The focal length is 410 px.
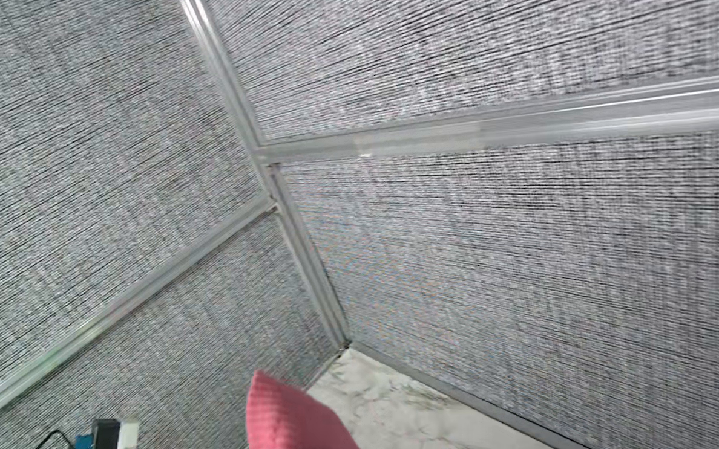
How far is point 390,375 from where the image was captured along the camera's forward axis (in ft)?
2.78

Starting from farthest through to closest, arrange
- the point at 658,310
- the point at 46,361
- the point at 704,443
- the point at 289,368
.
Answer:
1. the point at 289,368
2. the point at 46,361
3. the point at 704,443
4. the point at 658,310

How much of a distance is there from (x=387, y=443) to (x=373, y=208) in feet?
1.27

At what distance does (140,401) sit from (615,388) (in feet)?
2.47

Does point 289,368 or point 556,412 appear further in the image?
point 289,368

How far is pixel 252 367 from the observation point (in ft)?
2.83

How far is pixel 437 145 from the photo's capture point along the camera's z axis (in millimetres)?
543

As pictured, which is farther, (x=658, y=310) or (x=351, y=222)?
(x=351, y=222)

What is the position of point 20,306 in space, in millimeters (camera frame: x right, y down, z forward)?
(-537, 121, 556)

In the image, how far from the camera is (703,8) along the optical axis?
1.127 ft

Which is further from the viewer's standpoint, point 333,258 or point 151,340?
point 333,258

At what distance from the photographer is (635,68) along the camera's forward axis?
15.13 inches

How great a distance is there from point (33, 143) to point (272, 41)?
1.319 ft

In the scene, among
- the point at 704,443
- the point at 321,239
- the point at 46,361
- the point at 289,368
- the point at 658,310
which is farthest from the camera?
the point at 289,368

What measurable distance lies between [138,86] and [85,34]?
103 mm

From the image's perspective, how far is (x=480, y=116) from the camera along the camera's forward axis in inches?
19.18

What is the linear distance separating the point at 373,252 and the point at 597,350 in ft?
1.16

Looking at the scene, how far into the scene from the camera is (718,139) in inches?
14.93

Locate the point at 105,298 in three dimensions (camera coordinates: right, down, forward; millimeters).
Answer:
(-447, 121, 641)

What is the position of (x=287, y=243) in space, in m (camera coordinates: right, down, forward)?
(-0.167, 0.042, 0.905)

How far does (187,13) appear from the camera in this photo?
28.02 inches

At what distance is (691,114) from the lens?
0.37m

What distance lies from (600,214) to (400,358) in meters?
0.52
